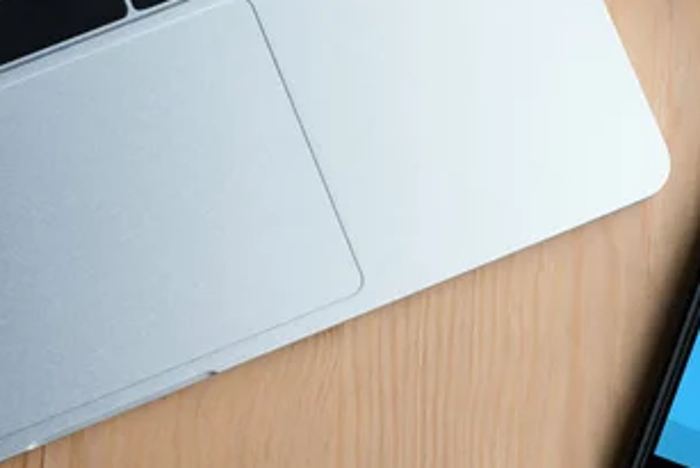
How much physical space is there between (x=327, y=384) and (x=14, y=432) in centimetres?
12

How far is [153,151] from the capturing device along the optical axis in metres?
0.46

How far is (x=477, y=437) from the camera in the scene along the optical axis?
49cm

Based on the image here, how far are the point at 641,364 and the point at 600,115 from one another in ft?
0.33

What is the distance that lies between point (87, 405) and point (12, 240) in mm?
64

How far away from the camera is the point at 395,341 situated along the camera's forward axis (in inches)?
19.5

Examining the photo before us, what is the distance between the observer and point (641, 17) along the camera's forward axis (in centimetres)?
51

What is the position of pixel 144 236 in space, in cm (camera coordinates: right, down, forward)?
(-7, 0, 46)

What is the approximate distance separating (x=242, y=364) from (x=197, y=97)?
4.1 inches

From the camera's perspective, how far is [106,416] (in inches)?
18.4

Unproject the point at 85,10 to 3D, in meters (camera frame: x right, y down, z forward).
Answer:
(-0.10, -0.08, 0.47)

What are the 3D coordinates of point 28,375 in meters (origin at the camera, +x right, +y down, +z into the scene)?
(-0.11, 0.05, 0.46)

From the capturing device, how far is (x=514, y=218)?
0.46 m

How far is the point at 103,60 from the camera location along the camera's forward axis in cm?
47

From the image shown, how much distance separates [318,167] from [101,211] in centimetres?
8

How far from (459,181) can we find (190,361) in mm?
117

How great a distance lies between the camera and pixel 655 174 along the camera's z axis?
0.47m

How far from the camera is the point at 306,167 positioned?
1.52ft
